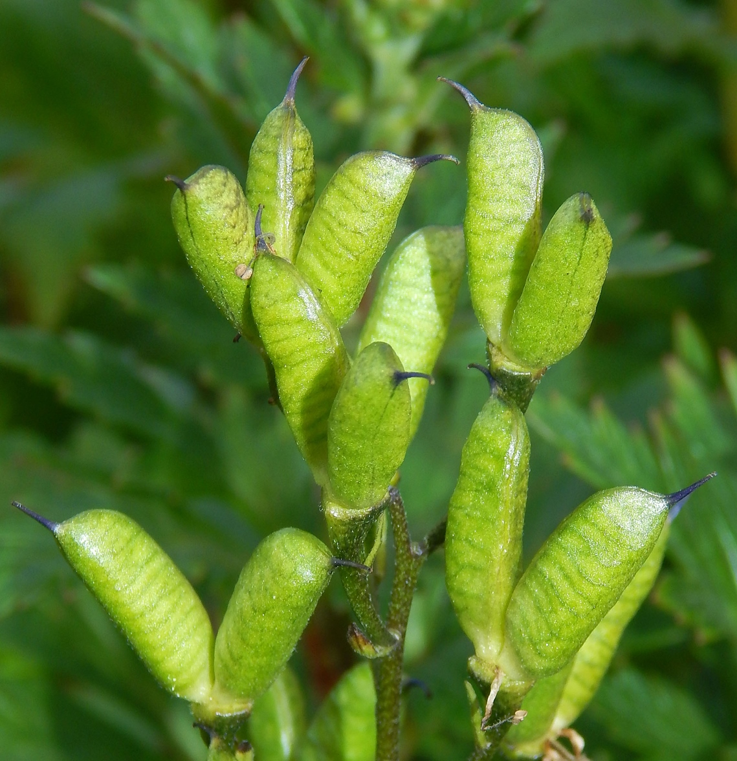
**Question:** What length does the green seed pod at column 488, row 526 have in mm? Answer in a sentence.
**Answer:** I'd guess 15 millimetres.

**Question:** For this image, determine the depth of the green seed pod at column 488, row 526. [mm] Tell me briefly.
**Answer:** Somewhere near 80 millimetres.

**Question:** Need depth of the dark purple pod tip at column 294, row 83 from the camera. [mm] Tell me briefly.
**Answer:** Roughly 83 millimetres.

